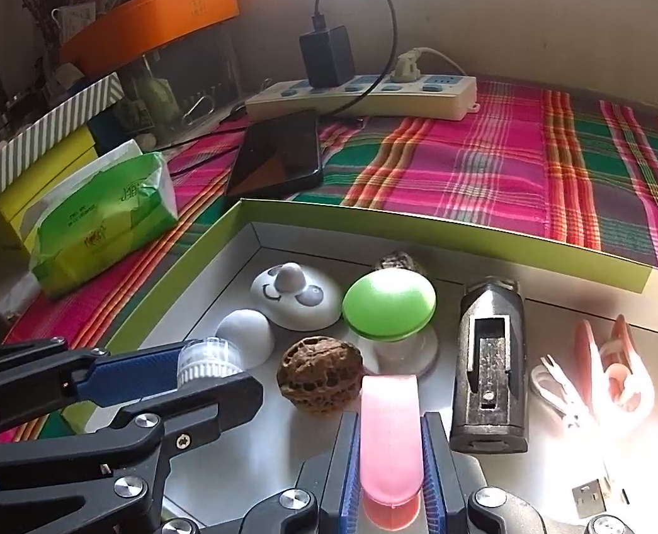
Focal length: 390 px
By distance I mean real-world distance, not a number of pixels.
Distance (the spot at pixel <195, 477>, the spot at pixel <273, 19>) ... 57.8 cm.
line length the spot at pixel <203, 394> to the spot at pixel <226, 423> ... 1.5 cm.
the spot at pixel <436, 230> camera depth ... 16.1 cm.
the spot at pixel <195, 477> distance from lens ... 13.3 cm.
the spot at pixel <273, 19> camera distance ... 49.0 cm.
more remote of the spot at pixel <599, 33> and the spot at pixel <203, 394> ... The spot at pixel <599, 33>.
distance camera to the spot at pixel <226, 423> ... 12.2 cm.
